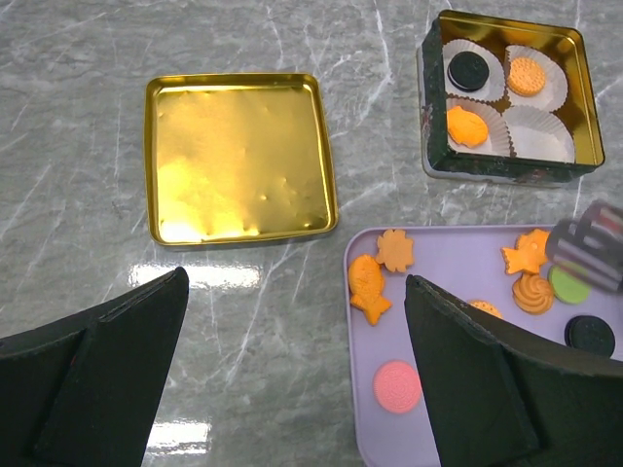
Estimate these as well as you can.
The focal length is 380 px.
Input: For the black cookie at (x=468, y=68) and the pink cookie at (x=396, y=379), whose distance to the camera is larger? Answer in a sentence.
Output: When the black cookie at (x=468, y=68) and the pink cookie at (x=396, y=379) are compared by camera distance, the farther is the black cookie.
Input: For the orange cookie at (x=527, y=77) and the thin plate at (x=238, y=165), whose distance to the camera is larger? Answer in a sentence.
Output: When the orange cookie at (x=527, y=77) and the thin plate at (x=238, y=165) are compared by camera distance, the farther is the orange cookie.
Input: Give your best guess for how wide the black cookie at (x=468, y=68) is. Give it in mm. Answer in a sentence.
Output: The black cookie at (x=468, y=68) is roughly 45 mm across.
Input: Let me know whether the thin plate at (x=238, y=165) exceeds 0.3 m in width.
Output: No
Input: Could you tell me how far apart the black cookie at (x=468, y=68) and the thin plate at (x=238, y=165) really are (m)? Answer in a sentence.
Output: The vector from the black cookie at (x=468, y=68) to the thin plate at (x=238, y=165) has a length of 0.281 m.
